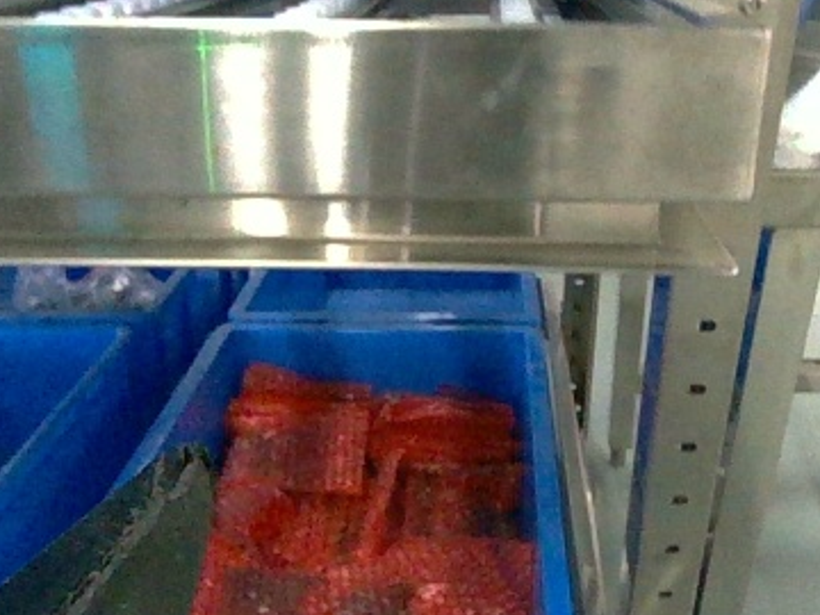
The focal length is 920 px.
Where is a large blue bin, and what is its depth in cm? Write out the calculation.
Pixel: (283, 292)
Edge pixels: (240, 295), (538, 300)
Span in the image = sqrt((538 - 240)^2 + (300 - 295)^2) = 298 px
Physical span: about 34.5 cm
Distance = focal length * physical span / span in the image = 920 * 34.5 / 298 = 106.5 cm
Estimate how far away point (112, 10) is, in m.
0.634
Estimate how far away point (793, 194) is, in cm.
55.5
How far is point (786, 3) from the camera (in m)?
0.459
